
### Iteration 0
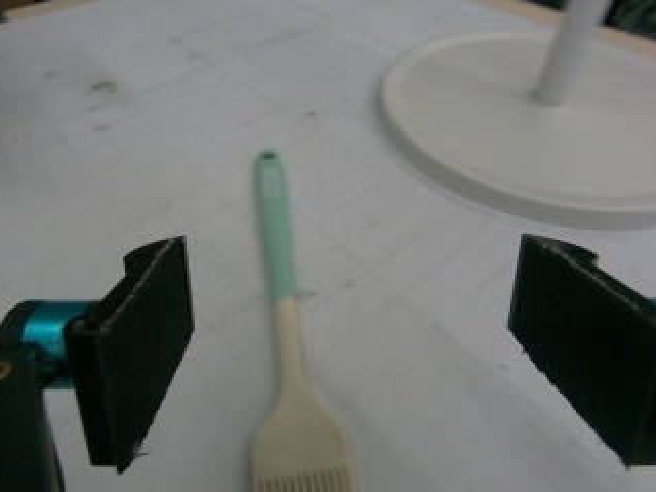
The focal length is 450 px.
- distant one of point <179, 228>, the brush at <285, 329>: Point <179, 228>.

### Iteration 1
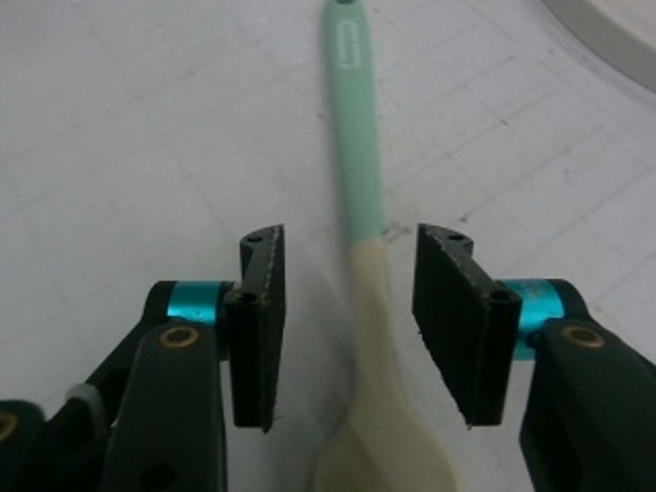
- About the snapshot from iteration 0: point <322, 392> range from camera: 16 cm.
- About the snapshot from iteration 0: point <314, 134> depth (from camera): 27 cm.
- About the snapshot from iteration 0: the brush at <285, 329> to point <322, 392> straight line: 3 cm.
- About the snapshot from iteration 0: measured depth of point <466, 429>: 16 cm.
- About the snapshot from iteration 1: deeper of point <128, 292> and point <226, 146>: Point <226, 146>.
